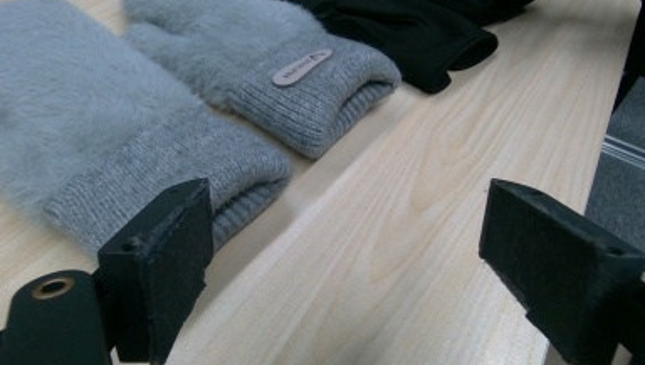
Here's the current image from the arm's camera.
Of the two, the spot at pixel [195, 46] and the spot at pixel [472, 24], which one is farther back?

The spot at pixel [472, 24]

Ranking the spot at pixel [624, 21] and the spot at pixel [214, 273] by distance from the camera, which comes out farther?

The spot at pixel [624, 21]

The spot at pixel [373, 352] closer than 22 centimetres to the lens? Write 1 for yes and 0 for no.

1

